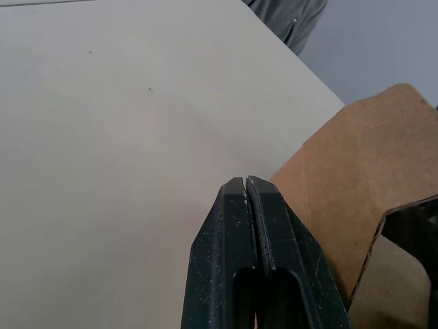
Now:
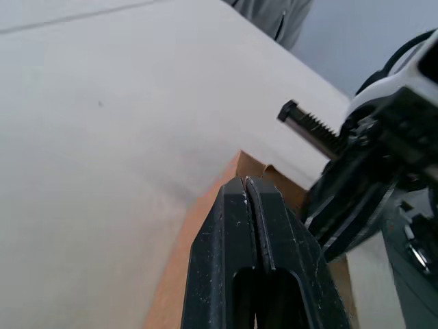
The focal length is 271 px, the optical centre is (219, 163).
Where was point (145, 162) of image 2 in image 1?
[199, 153]
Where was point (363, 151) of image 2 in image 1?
moved
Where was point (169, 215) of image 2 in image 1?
hidden
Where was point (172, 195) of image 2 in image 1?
hidden
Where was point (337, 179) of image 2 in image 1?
moved
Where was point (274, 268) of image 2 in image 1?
on the gripper
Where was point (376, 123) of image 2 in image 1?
out of view
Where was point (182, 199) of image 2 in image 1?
hidden
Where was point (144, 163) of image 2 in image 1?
[198, 154]
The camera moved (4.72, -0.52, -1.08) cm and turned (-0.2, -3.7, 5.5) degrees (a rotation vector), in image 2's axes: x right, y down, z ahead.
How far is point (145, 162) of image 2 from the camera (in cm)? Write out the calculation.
Same point in image 1: (199, 153)
Lens distortion: small
Without the rotation = (199, 153) rotated by (0.2, 3.7, -5.5) degrees = (216, 153)
Shift in x = 216 - 145 = 71 px
Pixels from centre = 216 - 219 = -3 px
Depth = (focal length * move right - pixels from centre * move ahead) / shift = (271 * 4.72 - (-3) * (-1.08)) / 71 = (1279.12 - 3.24) / 71 = 1275.88 / 71 = 18.0 cm
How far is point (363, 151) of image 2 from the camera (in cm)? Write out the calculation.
Same point in image 1: it moved, so can't triangulate
Estimated depth ~ 12.6 cm
